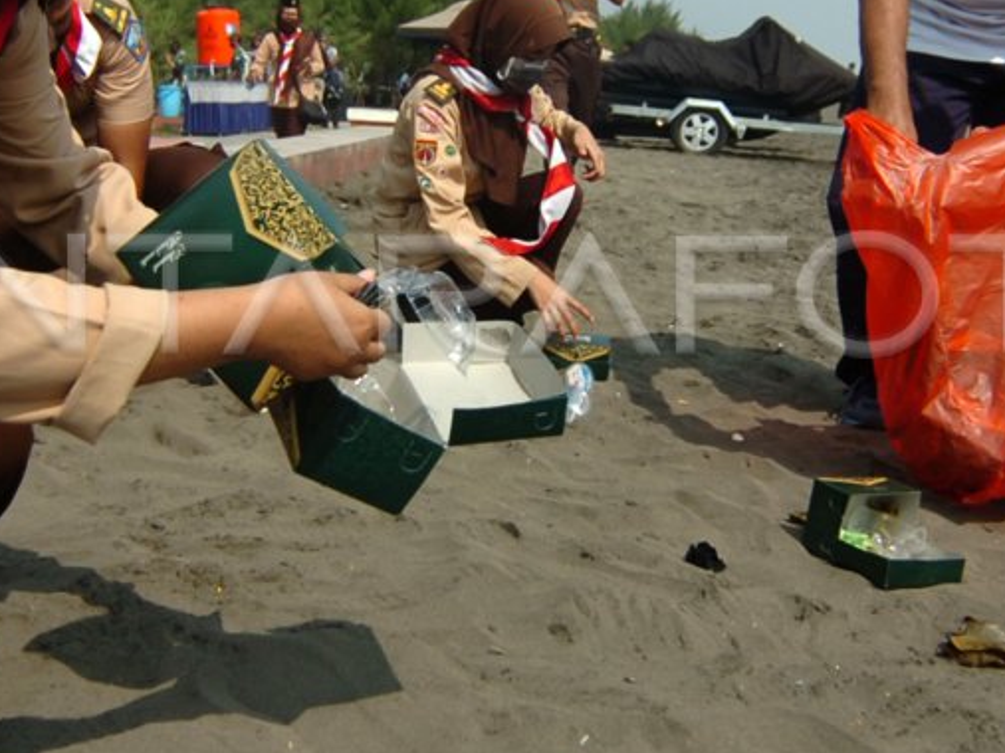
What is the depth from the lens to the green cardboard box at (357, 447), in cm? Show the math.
Edges: (326, 379), (398, 515)
Physical span parallel to the image plane ≈ 21.2 cm
Apparent span = √((398 - 326)² + (515 - 379)²) = 154 px
Focal length ≈ 1350 px
Depth = focal length · physical span / apparent span = 1350 · 21.2 / 154 = 185.8 cm
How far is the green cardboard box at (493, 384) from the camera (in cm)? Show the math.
Edges: (407, 378), (565, 378)
Physical span parallel to the image plane ≈ 35.4 cm
Apparent span = 565 - 407 = 158 px
Depth = focal length · physical span / apparent span = 1350 · 35.4 / 158 = 302.5 cm
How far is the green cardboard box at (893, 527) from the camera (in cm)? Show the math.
Edges: (812, 554), (960, 554)
Physical span parallel to the image plane ≈ 30.7 cm
Apparent span = 960 - 812 = 148 px
Depth = focal length · physical span / apparent span = 1350 · 30.7 / 148 = 280.0 cm
